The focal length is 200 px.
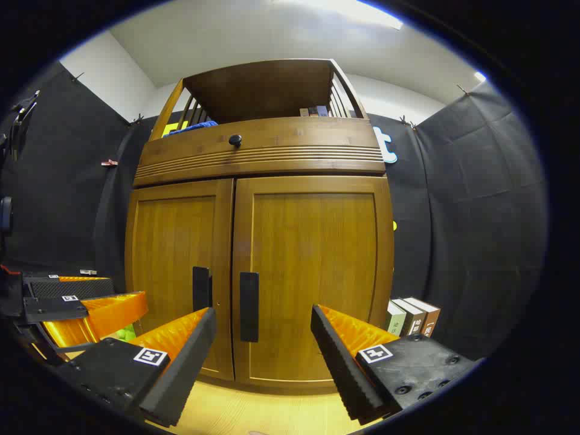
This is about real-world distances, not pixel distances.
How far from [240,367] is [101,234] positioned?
972 millimetres

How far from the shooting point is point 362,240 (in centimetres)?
31.0

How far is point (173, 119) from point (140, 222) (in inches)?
36.88

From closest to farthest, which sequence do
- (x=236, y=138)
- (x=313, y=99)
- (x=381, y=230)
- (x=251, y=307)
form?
1. (x=251, y=307)
2. (x=381, y=230)
3. (x=236, y=138)
4. (x=313, y=99)

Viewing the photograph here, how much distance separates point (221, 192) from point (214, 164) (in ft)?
0.23

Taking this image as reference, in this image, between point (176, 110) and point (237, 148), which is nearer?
point (237, 148)

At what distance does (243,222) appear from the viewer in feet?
1.08

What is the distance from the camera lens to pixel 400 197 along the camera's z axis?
934 mm

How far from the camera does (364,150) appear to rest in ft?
1.12

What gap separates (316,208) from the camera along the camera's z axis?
327mm

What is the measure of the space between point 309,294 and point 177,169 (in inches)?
15.19

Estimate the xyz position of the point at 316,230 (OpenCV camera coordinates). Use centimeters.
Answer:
(4.5, 2.4, 32.0)

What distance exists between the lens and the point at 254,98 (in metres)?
0.69

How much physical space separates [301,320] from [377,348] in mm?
257

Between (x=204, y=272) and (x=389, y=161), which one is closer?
(x=204, y=272)

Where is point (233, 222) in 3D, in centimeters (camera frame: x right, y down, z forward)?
(-10.1, 0.9, 33.8)

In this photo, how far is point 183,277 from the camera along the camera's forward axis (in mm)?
314

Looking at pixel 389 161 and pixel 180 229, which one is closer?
pixel 180 229

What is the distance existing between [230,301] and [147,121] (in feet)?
4.17

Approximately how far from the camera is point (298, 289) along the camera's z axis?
0.995 ft

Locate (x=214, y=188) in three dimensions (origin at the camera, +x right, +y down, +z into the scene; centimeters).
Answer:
(-14.3, -6.3, 34.4)

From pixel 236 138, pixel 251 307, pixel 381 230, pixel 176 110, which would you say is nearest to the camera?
pixel 251 307

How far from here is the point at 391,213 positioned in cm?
31.1
